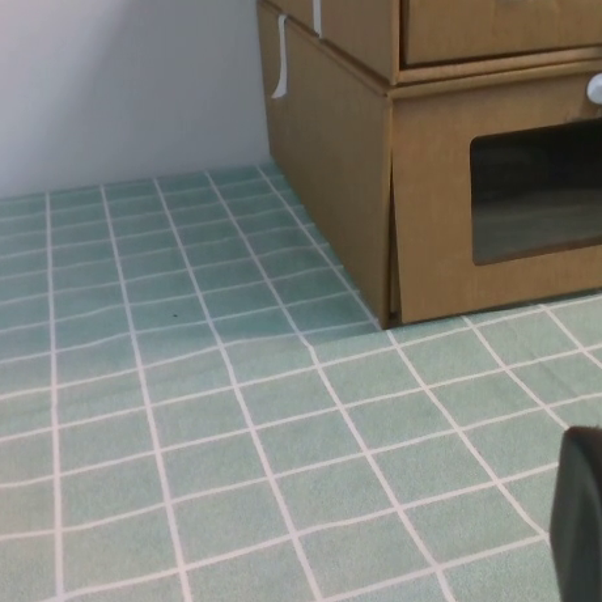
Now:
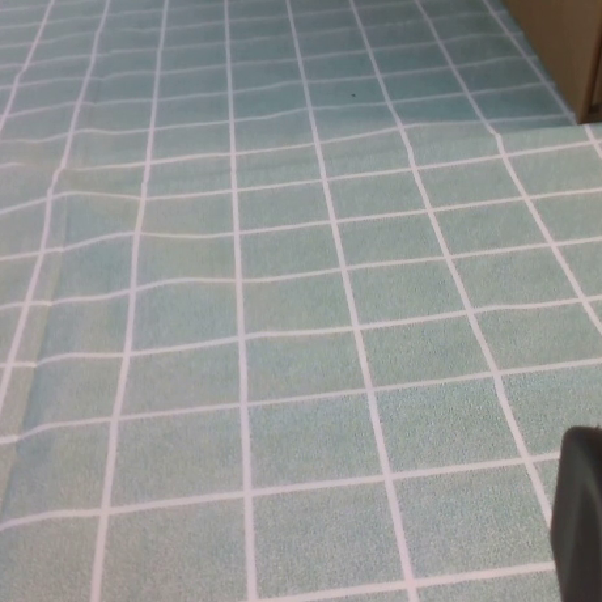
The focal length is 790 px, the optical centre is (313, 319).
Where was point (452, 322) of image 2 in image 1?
[277, 549]
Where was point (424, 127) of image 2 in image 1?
[243, 344]
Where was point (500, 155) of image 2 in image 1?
[315, 365]
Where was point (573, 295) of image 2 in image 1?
[389, 504]
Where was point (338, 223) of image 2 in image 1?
[162, 452]
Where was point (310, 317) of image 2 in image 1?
[134, 563]
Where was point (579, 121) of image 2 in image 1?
[382, 326]
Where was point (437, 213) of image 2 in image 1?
[259, 431]
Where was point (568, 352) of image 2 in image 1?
[388, 568]
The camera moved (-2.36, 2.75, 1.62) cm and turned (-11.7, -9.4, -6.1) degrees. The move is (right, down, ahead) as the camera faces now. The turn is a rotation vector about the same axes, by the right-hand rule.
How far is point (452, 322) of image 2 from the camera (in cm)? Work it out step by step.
In image 1: (277, 549)
Lens distortion: small
Without the rotation = (277, 549) rotated by (11.7, 9.4, 6.1) degrees = (391, 384)
Parallax in y = 384 - 322 = 62 px
Pixels from centre = 384 - 319 = 65 px
Depth = (focal length * move down - pixels from centre * move ahead) / parallax = (790 * 2.75 - 65 * 1.62) / 62 = (2172.5 - 105.3) / 62 = 2067.2 / 62 = 33.3 cm
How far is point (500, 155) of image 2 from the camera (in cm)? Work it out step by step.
In image 1: (315, 365)
Lens distortion: small
Without the rotation = (315, 365) rotated by (11.7, 9.4, 6.1) degrees = (450, 209)
Parallax in y = 209 - 155 = 54 px
Pixels from centre = 209 - 319 = -110 px
Depth = (focal length * move down - pixels from centre * move ahead) / parallax = (790 * 2.75 - (-110) * 1.62) / 54 = (2172.5 - (-178.2)) / 54 = 2350.7 / 54 = 43.5 cm
